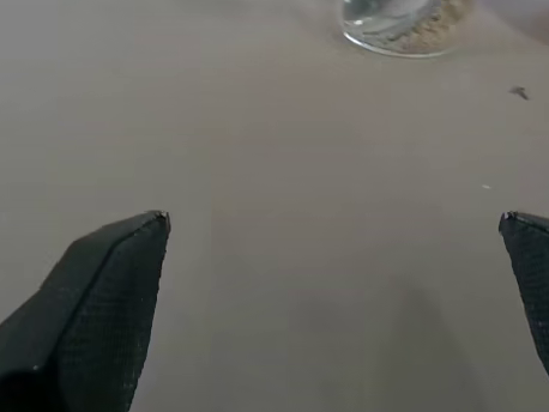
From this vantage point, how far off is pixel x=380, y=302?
11.7 centimeters.

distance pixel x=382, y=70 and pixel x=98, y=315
16.6 centimeters.

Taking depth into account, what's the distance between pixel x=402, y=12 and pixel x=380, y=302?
13.7 centimeters.

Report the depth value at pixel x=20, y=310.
6.6 centimeters.

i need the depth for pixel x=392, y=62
20.3 centimeters.

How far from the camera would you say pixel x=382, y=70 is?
19.9 centimeters.

